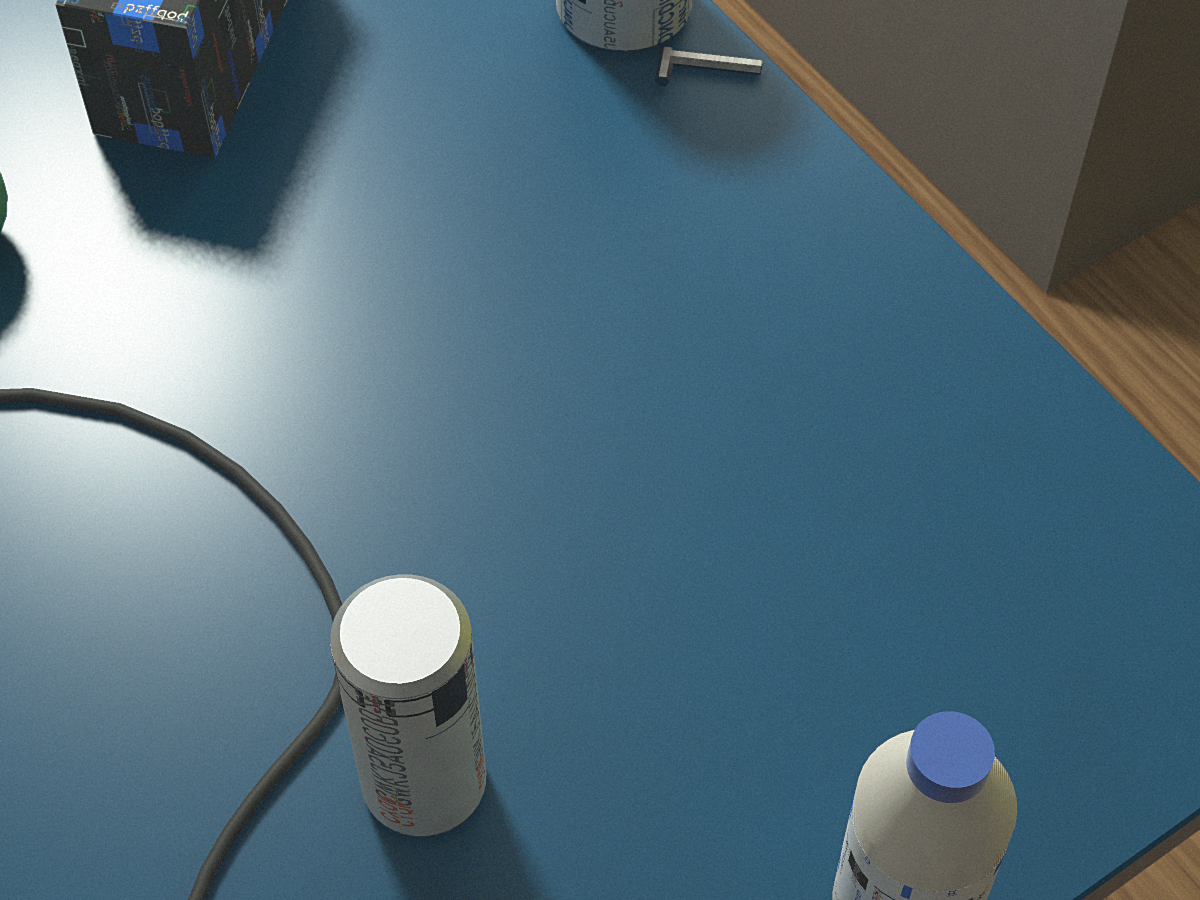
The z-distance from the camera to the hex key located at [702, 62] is 114 cm.
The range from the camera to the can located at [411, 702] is 80 cm.
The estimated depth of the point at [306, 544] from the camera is 97 cm.
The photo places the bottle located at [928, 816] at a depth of 78 cm.
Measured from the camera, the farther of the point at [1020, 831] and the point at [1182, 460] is the point at [1182, 460].
